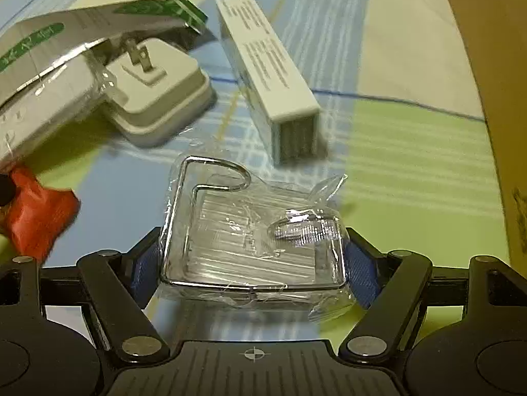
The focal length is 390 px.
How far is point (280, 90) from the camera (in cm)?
19.3
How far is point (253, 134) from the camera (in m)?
0.226
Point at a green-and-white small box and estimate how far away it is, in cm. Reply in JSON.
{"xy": [284, 108], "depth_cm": 18.5}
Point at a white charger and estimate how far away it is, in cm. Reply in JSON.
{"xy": [161, 89], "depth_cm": 21.4}
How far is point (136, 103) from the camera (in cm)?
21.0
